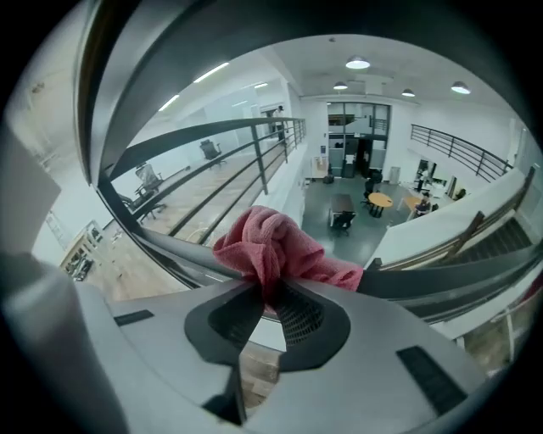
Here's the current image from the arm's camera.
Estimate depth: pixel (295, 170). I need it in cm. Tell me briefly.
Estimated at 216 cm.
Has pixel (336, 102) got more than 220 cm of space between it and the camera? (yes/no)
yes
Tell me if pixel (333, 117) is nearer to the camera than 900 cm. (yes/no)
yes
How much distance separates the camera from pixel (345, 114), in cm? Tell me briefly.
The camera is 526 cm from pixel (345, 114).
Find the distance between pixel (291, 112) and the camera. I need it in cm. Tell me briefly.
Depth: 343 cm.
Need to know if pixel (366, 114) is further from the camera than pixel (338, 243). (yes/no)
yes
Based on this photo, what's the distance between pixel (338, 243) and pixel (345, 114), in cm? Tell me briefly.
666 cm
